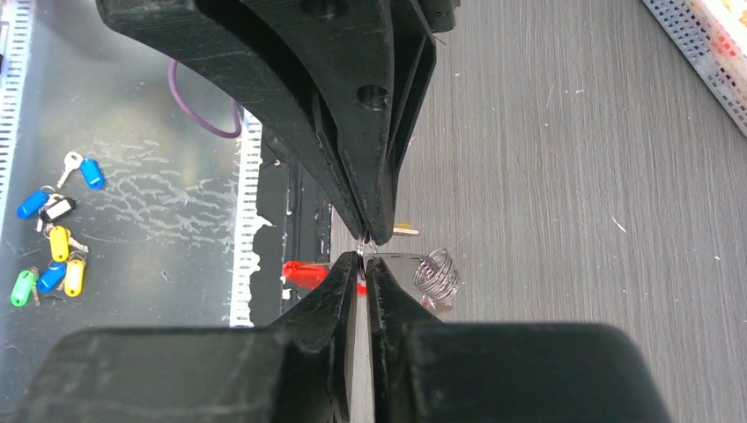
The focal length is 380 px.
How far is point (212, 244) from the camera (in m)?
0.510
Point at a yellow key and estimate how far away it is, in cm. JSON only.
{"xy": [76, 264], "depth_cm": 50.7}
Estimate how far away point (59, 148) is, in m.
0.541
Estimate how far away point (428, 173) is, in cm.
51.0
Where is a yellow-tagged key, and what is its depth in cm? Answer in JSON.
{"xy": [58, 233], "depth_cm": 51.4}
